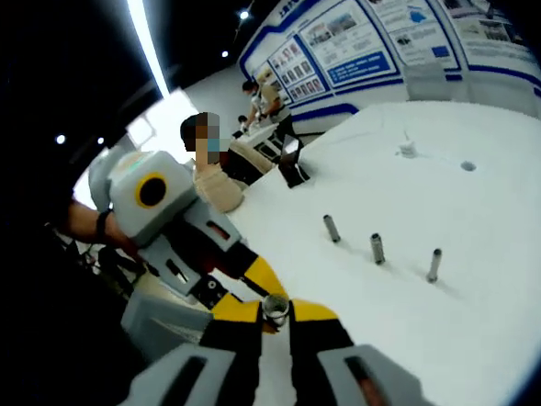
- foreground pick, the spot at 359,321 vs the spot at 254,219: The spot at 359,321.
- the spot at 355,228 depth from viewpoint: 32.4 cm.
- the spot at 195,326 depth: 29.0 cm.
